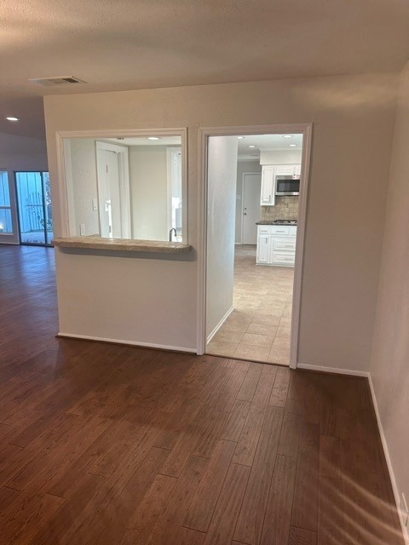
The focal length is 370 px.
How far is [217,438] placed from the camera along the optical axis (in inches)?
92.9

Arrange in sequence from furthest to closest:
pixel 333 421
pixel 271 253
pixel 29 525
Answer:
pixel 271 253
pixel 333 421
pixel 29 525

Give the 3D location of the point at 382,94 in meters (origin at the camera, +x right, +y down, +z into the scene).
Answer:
(1.31, -1.32, 2.72)

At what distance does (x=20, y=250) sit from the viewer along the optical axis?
31.0 feet

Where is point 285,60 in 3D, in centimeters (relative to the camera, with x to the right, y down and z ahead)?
(54, -142, 247)

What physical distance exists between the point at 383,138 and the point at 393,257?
0.97m

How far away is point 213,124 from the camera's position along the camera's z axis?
10.2 ft

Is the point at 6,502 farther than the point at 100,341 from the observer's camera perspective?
No

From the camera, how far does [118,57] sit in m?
2.43

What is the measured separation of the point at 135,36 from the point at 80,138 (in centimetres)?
159

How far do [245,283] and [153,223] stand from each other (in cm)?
191

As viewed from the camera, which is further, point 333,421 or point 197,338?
point 197,338

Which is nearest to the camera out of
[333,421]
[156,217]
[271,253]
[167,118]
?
[333,421]

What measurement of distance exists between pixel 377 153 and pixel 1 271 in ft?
22.4

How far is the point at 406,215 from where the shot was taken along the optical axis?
219 cm

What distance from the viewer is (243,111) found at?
3031 mm

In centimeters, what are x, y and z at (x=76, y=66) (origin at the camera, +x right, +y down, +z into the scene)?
(-91, -146, 262)

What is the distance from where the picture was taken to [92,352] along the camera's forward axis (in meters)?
3.60

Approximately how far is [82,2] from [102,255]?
2.24m

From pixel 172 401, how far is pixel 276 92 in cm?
254

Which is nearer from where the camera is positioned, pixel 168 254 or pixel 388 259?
pixel 388 259

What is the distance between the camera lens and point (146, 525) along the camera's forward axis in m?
1.74

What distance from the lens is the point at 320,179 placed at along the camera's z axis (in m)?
2.96
